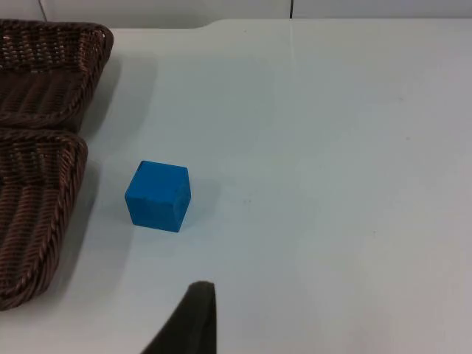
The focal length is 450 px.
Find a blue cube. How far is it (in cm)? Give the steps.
Position in the image: (158, 195)
Endpoints: (152, 227), (163, 164)
Apparent span = sqrt((163 - 152)^2 + (227 - 164)^2) = 64 px
Physical span: about 6.7 cm
Depth = focal length * physical span / apparent span = 450 * 6.7 / 64 = 47.1 cm
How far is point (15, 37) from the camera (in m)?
0.597
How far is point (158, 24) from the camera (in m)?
0.745
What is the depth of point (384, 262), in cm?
44.3
